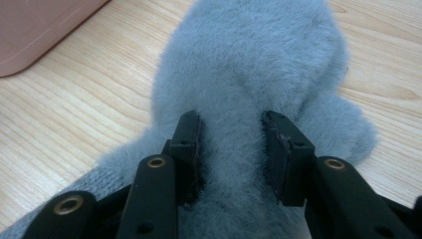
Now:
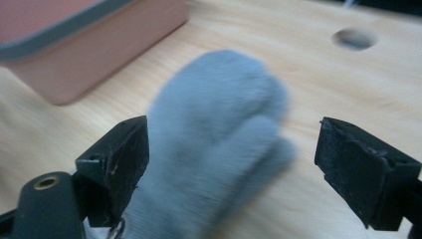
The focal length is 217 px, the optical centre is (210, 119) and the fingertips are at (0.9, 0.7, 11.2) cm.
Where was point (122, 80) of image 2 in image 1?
[93, 33]
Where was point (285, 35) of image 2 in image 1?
out of view
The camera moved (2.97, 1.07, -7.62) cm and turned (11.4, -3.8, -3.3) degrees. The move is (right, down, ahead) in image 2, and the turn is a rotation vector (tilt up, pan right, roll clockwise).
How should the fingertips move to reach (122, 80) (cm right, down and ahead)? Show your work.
Match in image 1: (93, 33)
Lens distortion: small
With the camera's turn undone = (93, 33) rotated by (-11.4, 3.8, 3.3) degrees = (120, 76)
Parallax in y = 76 − 80 = -4 px, too small to triangulate
Depth ≈ 28.4 cm
Right of the camera = (x − centre x) × depth ÷ focal length = (122 − 210) × 28.4 ÷ 217 = -11.5 cm
Down from the camera = (y − centre y) × depth ÷ focal length = (80 − 119) × 28.4 ÷ 217 = -5.1 cm
Offset = (right, down, depth) − fingertips = (-11.5, -5.1, 28.4) − (0.9, 0.7, 11.2) = (-12.4, -5.8, 17.2) cm
Between the fingers? no
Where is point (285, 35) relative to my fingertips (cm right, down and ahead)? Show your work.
Match in image 1: out of view, so can't triangulate
Depth ≈ 31.8 cm
Right of the camera = (x − centre x) × depth ÷ focal length = (285 − 210) × 31.8 ÷ 217 = 11.0 cm
Down from the camera = (y − centre y) × depth ÷ focal length = (35 − 119) × 31.8 ÷ 217 = -12.3 cm
Offset = (right, down, depth) − fingertips = (11.0, -12.3, 31.8) − (0.9, 0.7, 11.2) = (10.1, -13.0, 20.6) cm
Between the fingers? no
